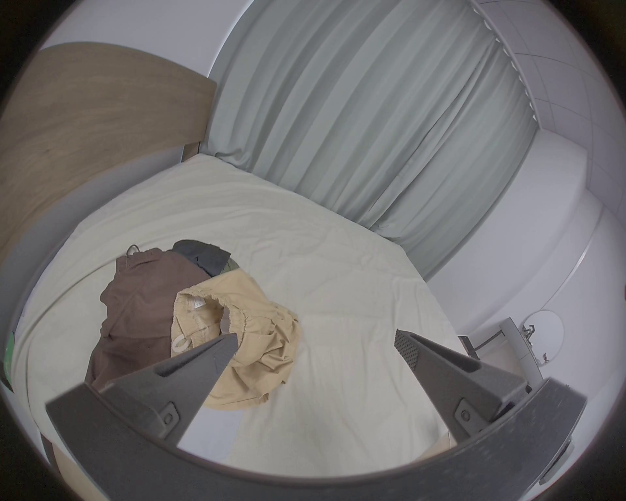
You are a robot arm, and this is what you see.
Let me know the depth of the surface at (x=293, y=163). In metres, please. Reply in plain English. Close to 1.077 m.
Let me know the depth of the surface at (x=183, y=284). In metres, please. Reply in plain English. Close to 0.294 m.
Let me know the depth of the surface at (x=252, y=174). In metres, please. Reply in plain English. Close to 1.066 m.
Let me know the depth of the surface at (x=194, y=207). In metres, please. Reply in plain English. Close to 0.536 m.
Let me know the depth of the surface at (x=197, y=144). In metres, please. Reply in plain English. Close to 0.836 m.
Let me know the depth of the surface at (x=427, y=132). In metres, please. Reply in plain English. Close to 0.963 m.
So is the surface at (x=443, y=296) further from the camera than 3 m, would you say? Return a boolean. false
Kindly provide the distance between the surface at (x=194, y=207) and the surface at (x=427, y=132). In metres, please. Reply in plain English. My estimate is 1.559 m.
